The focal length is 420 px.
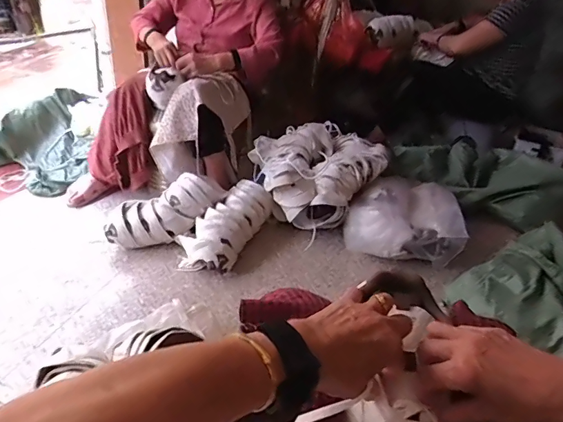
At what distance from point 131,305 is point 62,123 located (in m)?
0.96

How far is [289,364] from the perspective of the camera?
0.29 meters

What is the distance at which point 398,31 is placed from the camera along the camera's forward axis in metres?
1.86

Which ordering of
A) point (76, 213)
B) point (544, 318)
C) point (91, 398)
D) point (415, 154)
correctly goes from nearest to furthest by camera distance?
point (91, 398)
point (544, 318)
point (76, 213)
point (415, 154)

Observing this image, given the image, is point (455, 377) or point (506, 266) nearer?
point (455, 377)

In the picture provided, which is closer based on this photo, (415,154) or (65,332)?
(65,332)

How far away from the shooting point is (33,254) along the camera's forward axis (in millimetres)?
1237

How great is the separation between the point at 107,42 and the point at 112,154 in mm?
921

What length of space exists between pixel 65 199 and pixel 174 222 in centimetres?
48.9

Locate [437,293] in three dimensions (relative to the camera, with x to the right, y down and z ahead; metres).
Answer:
(0.478, 0.252, 1.292)

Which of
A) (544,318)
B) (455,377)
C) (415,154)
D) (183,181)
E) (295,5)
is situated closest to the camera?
(455,377)

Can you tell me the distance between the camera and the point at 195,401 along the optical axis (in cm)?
23.7

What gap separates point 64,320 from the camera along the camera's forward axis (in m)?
1.04

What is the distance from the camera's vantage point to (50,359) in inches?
31.80

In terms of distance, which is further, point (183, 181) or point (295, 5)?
point (295, 5)

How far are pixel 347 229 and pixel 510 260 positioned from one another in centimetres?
47.2

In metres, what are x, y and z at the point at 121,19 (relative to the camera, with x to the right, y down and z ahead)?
(-0.722, -0.862, 1.902)

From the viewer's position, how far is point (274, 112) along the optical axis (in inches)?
69.46

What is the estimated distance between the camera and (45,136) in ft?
5.46

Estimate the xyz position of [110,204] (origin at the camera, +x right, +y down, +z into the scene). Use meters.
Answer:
(-0.602, -0.023, 1.484)

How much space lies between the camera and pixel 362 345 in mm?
348

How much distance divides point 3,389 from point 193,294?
1.496 feet

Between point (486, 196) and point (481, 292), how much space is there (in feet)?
2.05
